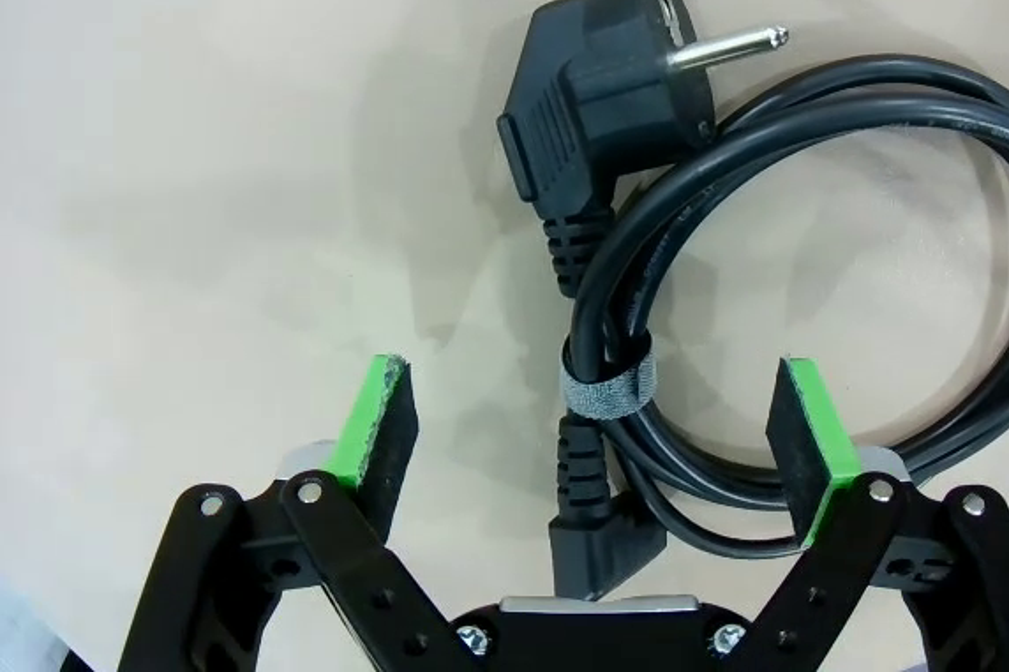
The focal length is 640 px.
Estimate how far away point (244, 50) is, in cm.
12.5
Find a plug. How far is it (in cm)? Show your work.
Location: (609, 99)
Edges: (528, 32), (673, 161)
Size in pixels = sqrt((673 - 528)^2 + (161 - 32)^2) = 194 px
Actual size: about 3.6 cm
Distance from the camera = focal length * actual size / size in pixels = 640 * 3.6 / 194 = 11.9 cm
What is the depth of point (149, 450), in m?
0.178
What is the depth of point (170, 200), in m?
0.140
